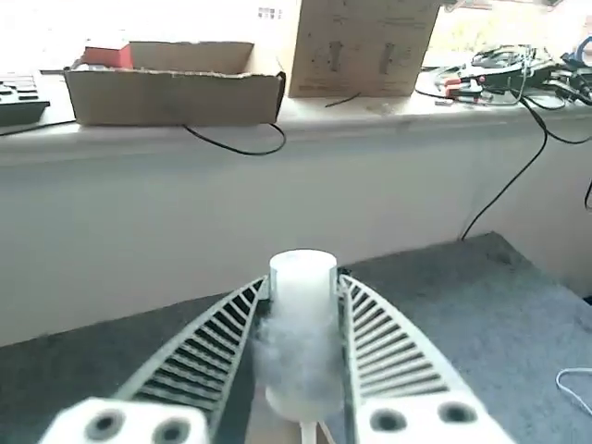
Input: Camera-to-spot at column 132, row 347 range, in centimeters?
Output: approx. 50.0 centimeters
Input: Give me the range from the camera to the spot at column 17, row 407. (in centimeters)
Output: approx. 42.7 centimeters
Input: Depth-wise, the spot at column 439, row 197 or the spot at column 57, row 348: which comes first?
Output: the spot at column 57, row 348
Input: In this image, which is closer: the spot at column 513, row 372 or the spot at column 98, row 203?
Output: the spot at column 98, row 203
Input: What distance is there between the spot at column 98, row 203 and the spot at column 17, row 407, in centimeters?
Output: approx. 22.4 centimeters
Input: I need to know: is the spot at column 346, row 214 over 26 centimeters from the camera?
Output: yes
